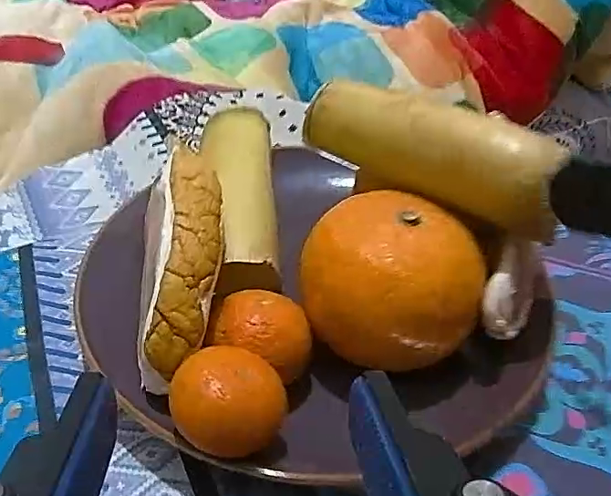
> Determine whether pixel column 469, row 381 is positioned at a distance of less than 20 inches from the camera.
Yes.
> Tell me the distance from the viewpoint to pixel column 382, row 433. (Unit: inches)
Estimated at 3.8 inches.
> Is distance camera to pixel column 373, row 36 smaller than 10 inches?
No.
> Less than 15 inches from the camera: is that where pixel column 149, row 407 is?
Yes.
